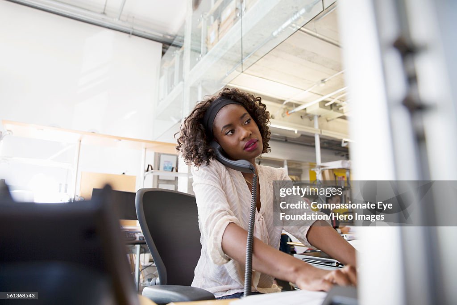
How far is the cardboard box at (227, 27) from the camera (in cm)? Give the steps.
Opposite edges: (234, 16), (218, 33)
Real size: about 28.5 cm
Size in the image = sqrt((234 - 218)^2 + (33 - 16)^2) = 23 px
Focal length: about 310 px
Distance = focal length * real size / size in the image = 310 * 28.5 / 23 = 384.1 cm
